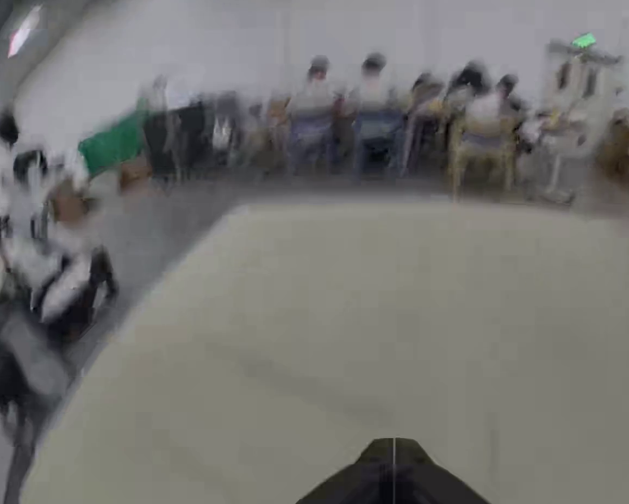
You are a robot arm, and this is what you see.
* **distance from camera to the spot at (260,406) (meters):** 0.54
* **the spot at (219,369) observed depth (meters):** 0.65
* **the spot at (147,393) depth estimate (meters):** 0.63
* **camera range to the spot at (533,166) (meters):** 3.13
* **the spot at (185,241) camera depth (meters):** 2.89
* **d_depth(the spot at (366,66), the spot at (267,216)) (meters):** 1.44
